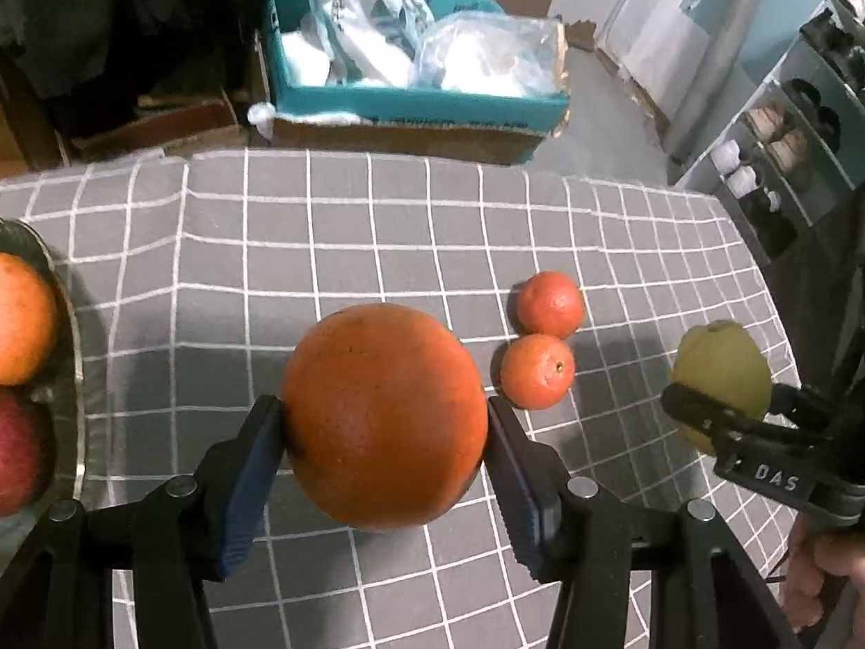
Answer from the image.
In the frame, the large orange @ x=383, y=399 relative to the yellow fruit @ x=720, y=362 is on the left.
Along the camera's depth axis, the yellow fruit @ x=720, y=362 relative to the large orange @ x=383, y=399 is farther.
